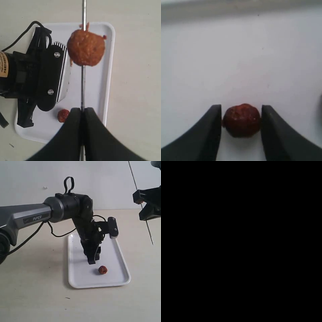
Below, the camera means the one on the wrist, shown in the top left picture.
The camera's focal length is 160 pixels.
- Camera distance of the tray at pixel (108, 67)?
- Approximately 0.328 meters.
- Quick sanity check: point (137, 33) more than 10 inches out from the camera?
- Yes.
